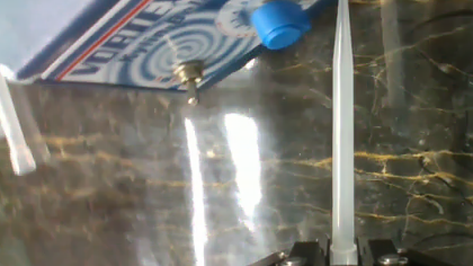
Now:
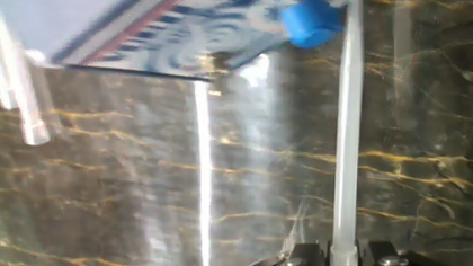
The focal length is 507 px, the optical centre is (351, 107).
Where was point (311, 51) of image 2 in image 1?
[290, 57]
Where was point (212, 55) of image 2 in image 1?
[184, 64]
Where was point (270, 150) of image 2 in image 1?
[256, 160]
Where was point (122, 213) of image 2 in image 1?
[113, 236]
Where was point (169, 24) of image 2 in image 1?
[138, 32]
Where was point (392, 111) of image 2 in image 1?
[375, 110]
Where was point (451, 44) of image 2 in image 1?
[425, 38]
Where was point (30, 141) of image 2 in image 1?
[17, 170]
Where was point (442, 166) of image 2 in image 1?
[426, 161]
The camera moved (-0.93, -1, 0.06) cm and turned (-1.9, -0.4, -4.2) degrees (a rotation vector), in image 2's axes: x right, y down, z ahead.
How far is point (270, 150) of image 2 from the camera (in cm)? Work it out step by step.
Match in image 1: (256, 160)
Lens distortion: small
Without the rotation = (256, 160) rotated by (1.9, 0.4, 4.2) degrees = (257, 136)
Parallax in y = 136 - 150 = -14 px
Pixels from centre = 136 - 107 = 29 px
Depth = (focal length × move down - pixels from centre × move ahead) / parallax = (507 × (-1) - 29 × 0.06) / (-14) = (-507 - 1.74) / (-14) = -508.74 / (-14) = 36.3 cm
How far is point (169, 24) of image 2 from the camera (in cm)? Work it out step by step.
Match in image 1: (138, 32)
Lens distortion: small
Without the rotation = (138, 32) rotated by (1.9, 0.4, 4.2) degrees = (148, 0)
Parallax in y = 0 - 24 = -24 px
Pixels from centre = 0 - 107 = -107 px
Depth = (focal length × move down - pixels from centre × move ahead) / parallax = (507 × (-1) - (-107) × 0.06) / (-24) = (-507 - (-6.42)) / (-24) = -500.58 / (-24) = 20.9 cm
